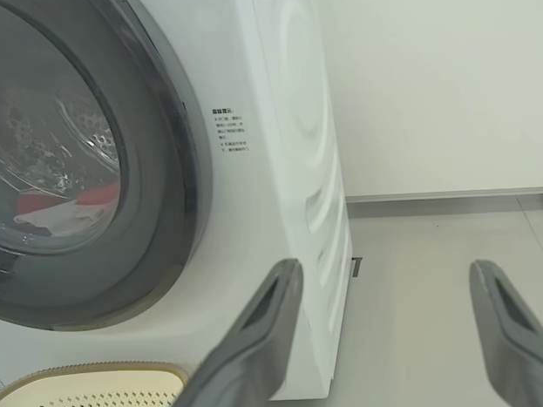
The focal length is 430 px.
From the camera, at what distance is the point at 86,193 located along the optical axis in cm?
63.0

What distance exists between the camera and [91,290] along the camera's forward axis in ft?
1.818

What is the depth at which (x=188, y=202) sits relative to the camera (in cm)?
47.9

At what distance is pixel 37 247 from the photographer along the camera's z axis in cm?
60.8

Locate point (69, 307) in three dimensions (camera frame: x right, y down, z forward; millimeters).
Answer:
(-241, 128, 567)

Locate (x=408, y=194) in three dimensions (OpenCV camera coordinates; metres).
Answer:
(0.338, -0.028, 1.046)

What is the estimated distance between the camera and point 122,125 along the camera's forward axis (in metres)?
0.475

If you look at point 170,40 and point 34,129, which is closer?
point 170,40

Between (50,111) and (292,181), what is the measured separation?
0.304 m

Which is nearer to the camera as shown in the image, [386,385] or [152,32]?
[152,32]

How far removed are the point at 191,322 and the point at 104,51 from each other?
1.082 ft

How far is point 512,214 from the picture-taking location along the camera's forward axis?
1000mm

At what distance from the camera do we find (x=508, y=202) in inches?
41.86

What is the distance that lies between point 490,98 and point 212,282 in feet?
2.440

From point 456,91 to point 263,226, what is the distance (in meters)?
0.653

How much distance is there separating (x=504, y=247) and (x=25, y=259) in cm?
86.4

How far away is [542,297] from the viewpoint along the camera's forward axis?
69.7 centimetres

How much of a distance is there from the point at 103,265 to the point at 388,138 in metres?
0.691

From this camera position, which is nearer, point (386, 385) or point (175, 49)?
point (175, 49)

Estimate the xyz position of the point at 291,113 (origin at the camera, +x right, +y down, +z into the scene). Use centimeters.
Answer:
(2.7, -11.0, 55.6)

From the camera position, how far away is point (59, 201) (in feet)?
2.111
